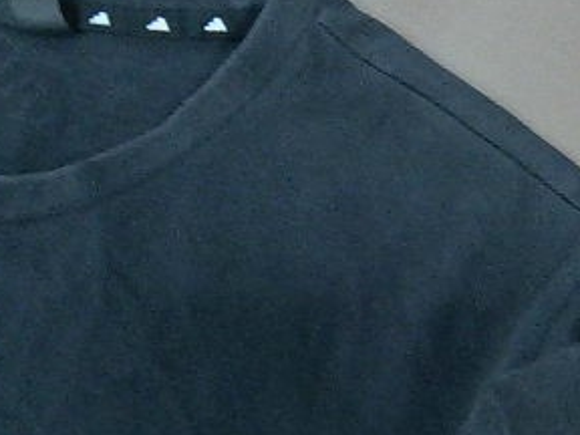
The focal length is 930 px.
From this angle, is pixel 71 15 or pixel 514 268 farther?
pixel 71 15

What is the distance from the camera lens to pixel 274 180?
1.034ft

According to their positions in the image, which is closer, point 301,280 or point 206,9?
point 301,280

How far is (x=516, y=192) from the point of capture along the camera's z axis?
0.300 m

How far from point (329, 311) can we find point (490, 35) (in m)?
0.117

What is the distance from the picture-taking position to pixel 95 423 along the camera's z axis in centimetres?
29.0

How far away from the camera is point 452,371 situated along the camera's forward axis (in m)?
0.278

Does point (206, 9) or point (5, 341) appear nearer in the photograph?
point (5, 341)

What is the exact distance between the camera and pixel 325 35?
0.334 metres

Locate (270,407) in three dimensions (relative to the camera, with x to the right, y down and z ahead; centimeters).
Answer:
(-0.6, 5.8, 28.5)

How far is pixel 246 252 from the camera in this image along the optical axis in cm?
30.5

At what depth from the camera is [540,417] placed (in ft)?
0.676

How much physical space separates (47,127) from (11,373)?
0.294 ft

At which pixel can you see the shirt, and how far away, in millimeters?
(152, 258), 309 millimeters

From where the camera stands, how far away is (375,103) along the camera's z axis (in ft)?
1.062

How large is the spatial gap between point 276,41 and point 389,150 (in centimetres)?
5.7

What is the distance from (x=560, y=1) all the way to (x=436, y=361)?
0.143m

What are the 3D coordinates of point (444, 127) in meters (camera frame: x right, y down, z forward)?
(0.052, -0.031, 0.315)
